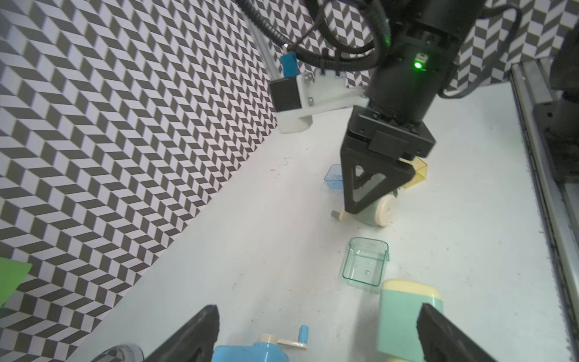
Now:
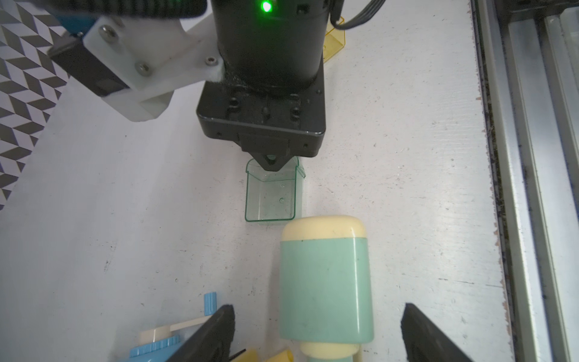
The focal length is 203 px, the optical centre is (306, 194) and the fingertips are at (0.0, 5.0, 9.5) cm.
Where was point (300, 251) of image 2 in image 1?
[396, 298]
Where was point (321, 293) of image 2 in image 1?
[407, 330]
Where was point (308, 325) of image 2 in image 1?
[400, 347]
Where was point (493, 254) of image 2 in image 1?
out of view
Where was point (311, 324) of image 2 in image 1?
[403, 347]
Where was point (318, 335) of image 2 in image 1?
[406, 355]
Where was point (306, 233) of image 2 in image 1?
[400, 287]
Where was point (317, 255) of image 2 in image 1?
[407, 303]
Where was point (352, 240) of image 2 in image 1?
[432, 299]
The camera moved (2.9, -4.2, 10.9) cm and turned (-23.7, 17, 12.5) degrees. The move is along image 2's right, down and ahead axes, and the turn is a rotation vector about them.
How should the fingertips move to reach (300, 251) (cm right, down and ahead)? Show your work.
In image 1: (396, 298)
Lens distortion: small, but non-square pixels can throw off triangulation
Depth ≈ 12.9 cm
Right of the camera ≈ -0.4 cm
Down from the camera ≈ 3.4 cm
From the fingertips = (right, down, depth) - fingertips = (-0.4, 3.4, 12.9) - (0.0, 5.0, 9.5) = (-0.4, -1.6, 3.4) cm
Would closing now pinch that exact spot? no
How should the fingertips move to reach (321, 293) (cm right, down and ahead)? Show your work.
In image 1: (407, 330)
Lens distortion: small
Corrected for the turn = (407, 330) rotated by (23.7, -17, -12.5) degrees = (344, 211)
Shift in y = 211 - 293 = -82 px
Pixels from centre = 211 - 194 = 17 px
Depth = (focal length · move down - pixels from centre · move ahead) / shift = (203 · (-4.2) - 17 · 10.9) / (-82) = (-852.6 - 185.3) / (-82) = -1037.9 / (-82) = 12.7 cm
Right of the camera ≈ 0.8 cm
Down from the camera ≈ 5.8 cm
From the fingertips = (right, down, depth) - fingertips = (0.8, 5.8, 12.7) - (0.0, 5.0, 9.5) = (0.8, 0.8, 3.2) cm
Would closing now pinch that exact spot? no
